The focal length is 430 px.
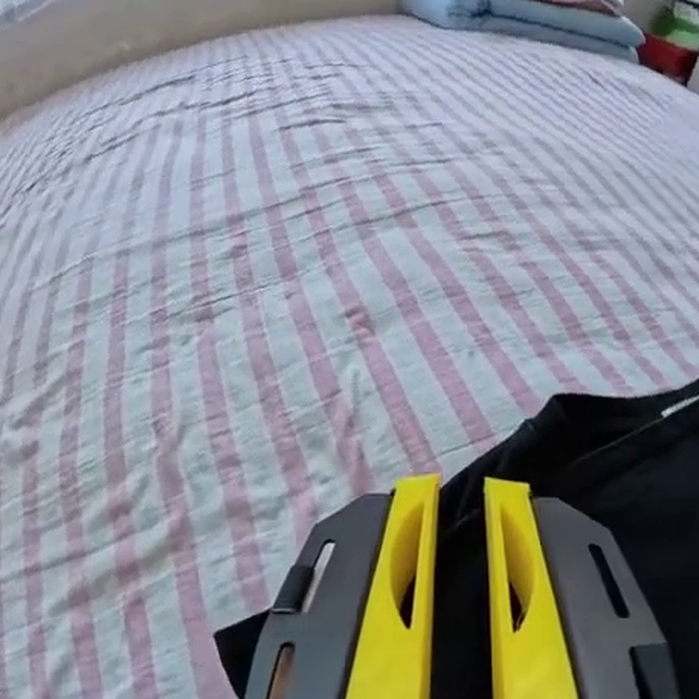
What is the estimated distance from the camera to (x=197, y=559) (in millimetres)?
206

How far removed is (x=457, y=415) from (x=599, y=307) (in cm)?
15.8

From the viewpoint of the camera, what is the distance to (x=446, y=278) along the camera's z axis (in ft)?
1.063

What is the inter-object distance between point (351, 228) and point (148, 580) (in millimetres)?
305

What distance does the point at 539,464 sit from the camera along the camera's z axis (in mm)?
198

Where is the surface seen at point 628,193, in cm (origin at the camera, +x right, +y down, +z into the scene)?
(30.2, -20.3, 42.7)

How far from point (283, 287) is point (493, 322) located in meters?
0.158

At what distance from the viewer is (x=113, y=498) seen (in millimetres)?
233

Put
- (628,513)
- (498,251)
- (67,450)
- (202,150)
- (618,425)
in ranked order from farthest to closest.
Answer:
(202,150)
(498,251)
(67,450)
(618,425)
(628,513)

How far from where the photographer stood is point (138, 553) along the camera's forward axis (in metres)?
0.210

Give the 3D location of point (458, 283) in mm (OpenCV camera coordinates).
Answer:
(79, -52, 320)

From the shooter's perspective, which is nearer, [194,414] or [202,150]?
[194,414]

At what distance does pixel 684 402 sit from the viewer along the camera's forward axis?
226 millimetres

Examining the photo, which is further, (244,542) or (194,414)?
(194,414)

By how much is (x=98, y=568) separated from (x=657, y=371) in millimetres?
383

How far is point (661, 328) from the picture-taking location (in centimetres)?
28.4

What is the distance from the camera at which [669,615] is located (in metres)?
0.141

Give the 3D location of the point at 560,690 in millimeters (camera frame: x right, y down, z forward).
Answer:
(33, 54, 48)

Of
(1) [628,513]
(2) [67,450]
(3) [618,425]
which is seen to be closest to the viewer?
(1) [628,513]

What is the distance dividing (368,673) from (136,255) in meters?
0.412

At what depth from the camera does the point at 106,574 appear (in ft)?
0.664

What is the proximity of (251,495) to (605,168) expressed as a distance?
527 millimetres

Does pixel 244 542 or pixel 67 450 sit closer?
pixel 244 542
